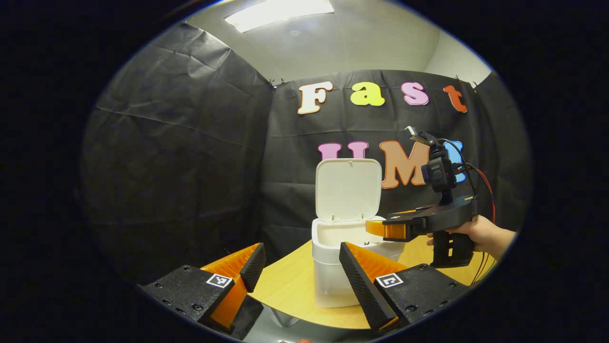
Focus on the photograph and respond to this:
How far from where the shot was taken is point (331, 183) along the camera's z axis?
0.390 meters

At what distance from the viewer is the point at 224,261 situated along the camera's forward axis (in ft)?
0.277

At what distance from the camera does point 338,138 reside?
881 mm

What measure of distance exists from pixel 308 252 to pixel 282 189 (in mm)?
522

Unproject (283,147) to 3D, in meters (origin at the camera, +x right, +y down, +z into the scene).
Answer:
(-0.146, -0.201, 1.030)

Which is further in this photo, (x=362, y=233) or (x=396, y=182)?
(x=396, y=182)

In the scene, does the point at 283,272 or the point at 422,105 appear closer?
the point at 283,272

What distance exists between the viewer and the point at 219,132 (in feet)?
1.951

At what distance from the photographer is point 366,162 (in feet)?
1.252

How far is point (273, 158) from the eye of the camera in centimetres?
103.9

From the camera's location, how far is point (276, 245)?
3.373 ft

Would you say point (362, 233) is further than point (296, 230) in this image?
No

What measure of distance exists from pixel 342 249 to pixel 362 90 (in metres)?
1.062

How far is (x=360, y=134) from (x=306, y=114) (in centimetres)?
40.7

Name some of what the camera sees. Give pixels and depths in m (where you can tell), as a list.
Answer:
- white desktop bin (333, 281): 0.222 m
- wooden table (285, 290)

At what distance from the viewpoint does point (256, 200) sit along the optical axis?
36.57 inches

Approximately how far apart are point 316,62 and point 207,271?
1.579 metres

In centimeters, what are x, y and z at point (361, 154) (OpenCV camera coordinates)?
(33.0, -12.5, 81.8)
